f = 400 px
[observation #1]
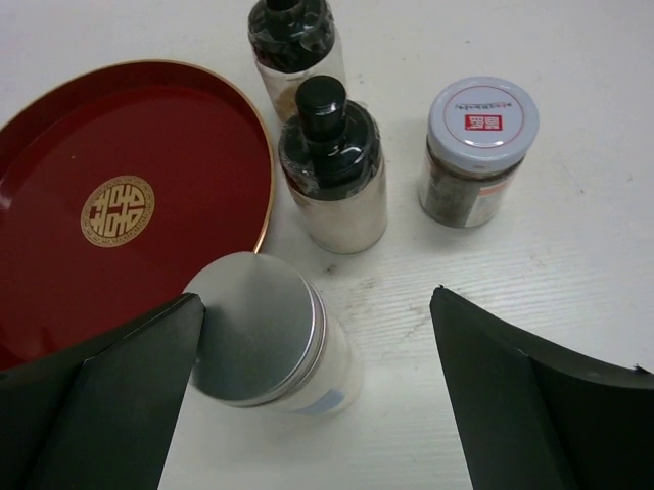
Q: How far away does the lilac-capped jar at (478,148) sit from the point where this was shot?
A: 22.3 cm
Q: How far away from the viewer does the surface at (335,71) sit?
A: 29.2 cm
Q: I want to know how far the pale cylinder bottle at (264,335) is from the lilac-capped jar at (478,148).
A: 16.0 cm
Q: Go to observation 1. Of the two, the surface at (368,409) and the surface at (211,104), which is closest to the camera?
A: The surface at (368,409)
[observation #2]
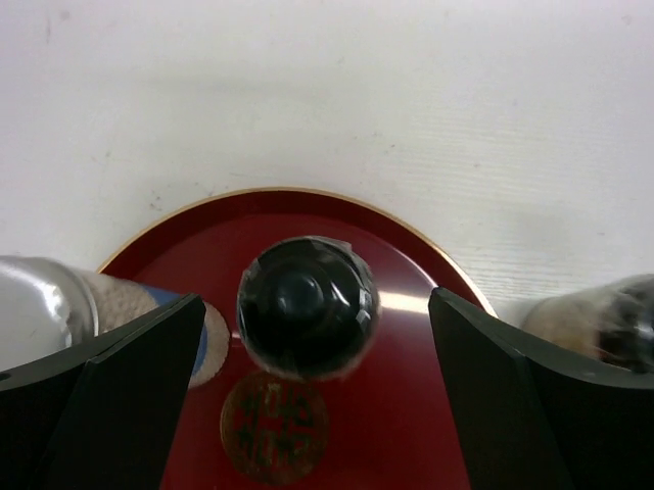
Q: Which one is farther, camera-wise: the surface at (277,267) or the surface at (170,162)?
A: The surface at (170,162)
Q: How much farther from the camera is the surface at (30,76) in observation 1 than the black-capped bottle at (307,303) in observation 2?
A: 29.8 cm
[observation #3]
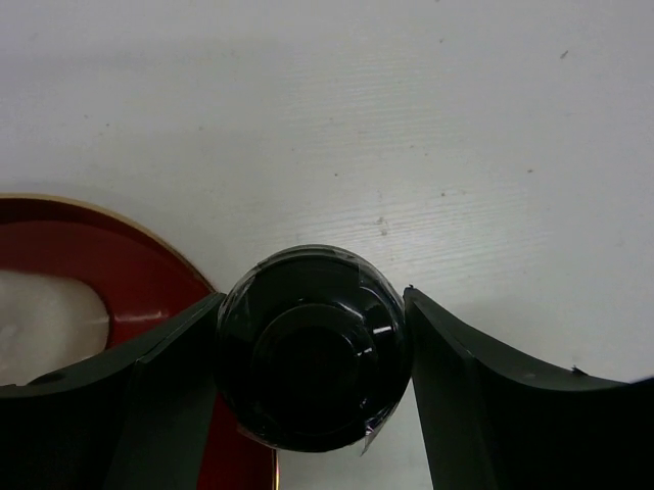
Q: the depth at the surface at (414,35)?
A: 27.8 cm
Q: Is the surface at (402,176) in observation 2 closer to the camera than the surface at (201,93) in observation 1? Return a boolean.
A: True
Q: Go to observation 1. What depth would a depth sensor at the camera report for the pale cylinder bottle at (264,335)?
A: 14.1 cm
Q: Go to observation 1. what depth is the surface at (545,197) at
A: 30.7 cm
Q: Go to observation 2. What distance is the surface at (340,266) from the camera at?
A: 15.3 cm
